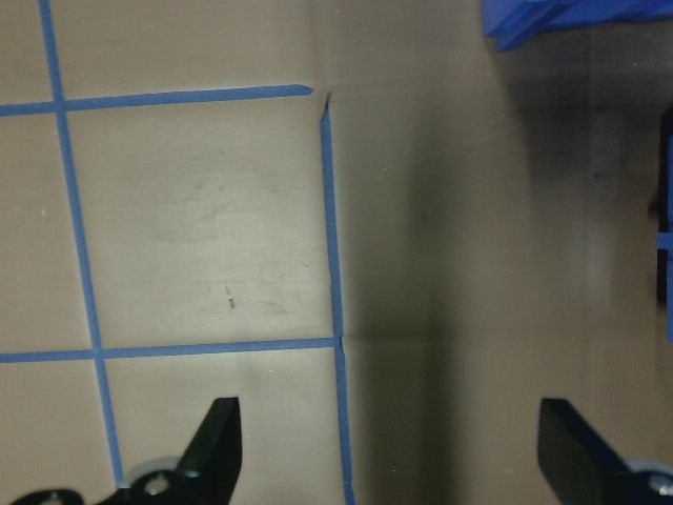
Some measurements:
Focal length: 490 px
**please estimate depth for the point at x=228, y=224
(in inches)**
The point at x=228, y=224 sits about 18.1 in away.

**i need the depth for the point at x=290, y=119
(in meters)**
Roughly 0.441 m.

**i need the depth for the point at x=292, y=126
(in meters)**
Depth: 0.442 m.

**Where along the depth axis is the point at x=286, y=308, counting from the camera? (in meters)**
Estimated at 0.472 m.

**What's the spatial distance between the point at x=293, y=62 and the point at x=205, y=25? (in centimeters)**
Somewhere around 8.4 cm.

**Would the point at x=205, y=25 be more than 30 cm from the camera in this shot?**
yes

